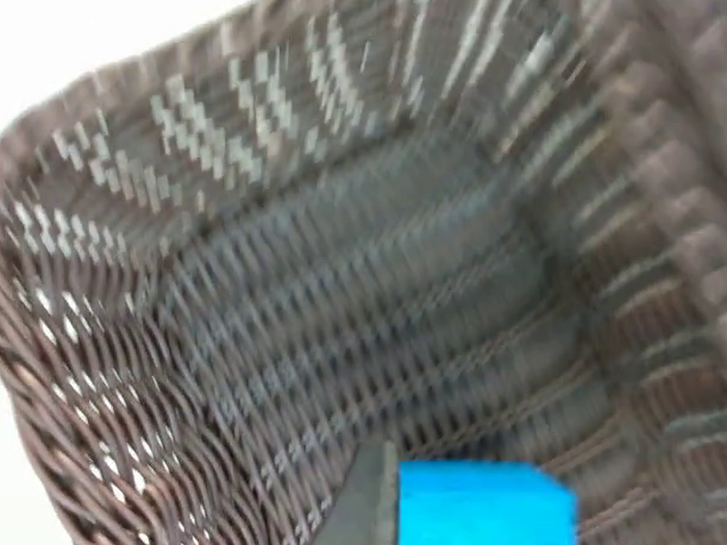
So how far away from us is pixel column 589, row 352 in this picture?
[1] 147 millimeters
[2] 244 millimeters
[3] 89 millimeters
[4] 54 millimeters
[2] 244 millimeters
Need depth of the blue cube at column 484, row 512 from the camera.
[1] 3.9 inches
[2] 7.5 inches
[2] 7.5 inches
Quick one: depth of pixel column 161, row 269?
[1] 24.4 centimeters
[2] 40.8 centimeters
[1] 24.4 centimeters
